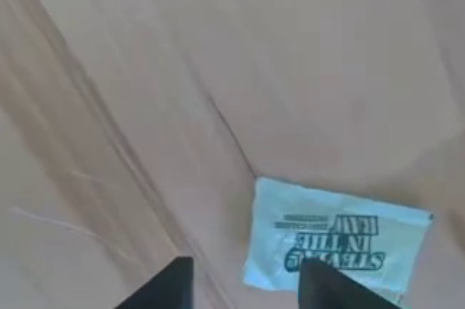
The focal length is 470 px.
Operator: Estimate the camera's range to the paper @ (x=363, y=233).
[1] 106 millimetres
[2] 152 millimetres
Robot: [2]
Operator: Follow the gripper's pointing line: does it get within 30 millimetres of the paper?
[1] Yes
[2] No
Robot: [2]
